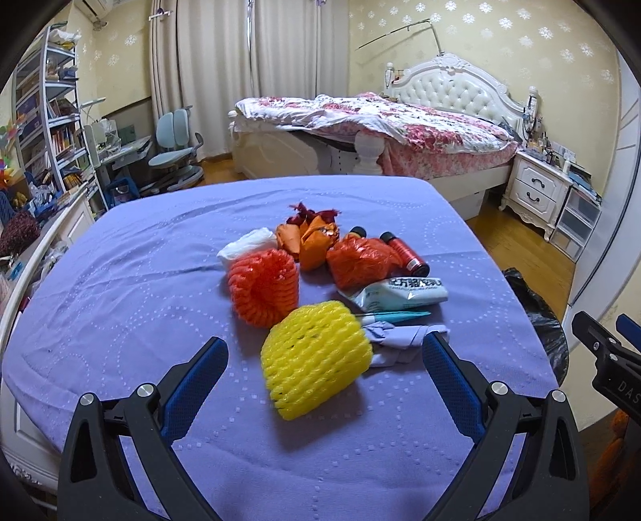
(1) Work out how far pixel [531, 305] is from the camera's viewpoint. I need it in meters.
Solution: 0.373 meters
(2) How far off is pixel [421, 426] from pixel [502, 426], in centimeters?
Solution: 11.1 centimeters
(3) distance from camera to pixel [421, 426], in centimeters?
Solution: 13.5 centimeters
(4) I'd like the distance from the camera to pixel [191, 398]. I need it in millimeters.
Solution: 75 millimeters
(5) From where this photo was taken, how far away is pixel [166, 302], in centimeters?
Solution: 22.2 centimeters
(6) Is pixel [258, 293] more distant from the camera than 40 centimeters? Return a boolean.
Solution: false
